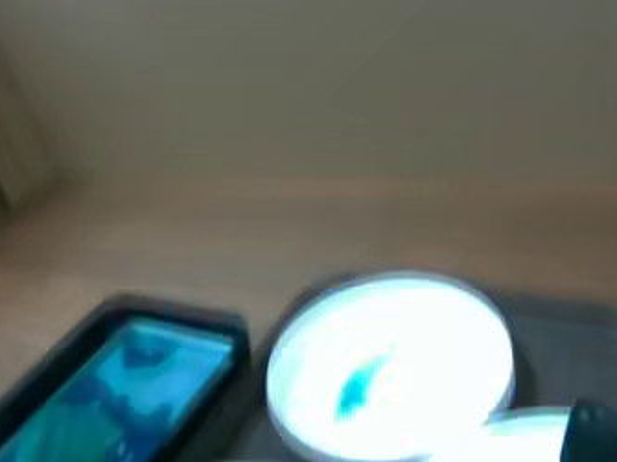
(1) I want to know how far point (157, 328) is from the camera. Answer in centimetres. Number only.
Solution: 58.8
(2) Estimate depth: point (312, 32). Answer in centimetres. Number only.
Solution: 68.2
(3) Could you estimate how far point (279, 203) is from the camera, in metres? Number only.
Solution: 0.768
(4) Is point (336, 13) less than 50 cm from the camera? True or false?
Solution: False.
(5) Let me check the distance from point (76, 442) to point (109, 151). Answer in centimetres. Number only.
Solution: 60.5
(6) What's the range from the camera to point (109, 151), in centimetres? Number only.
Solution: 98.6
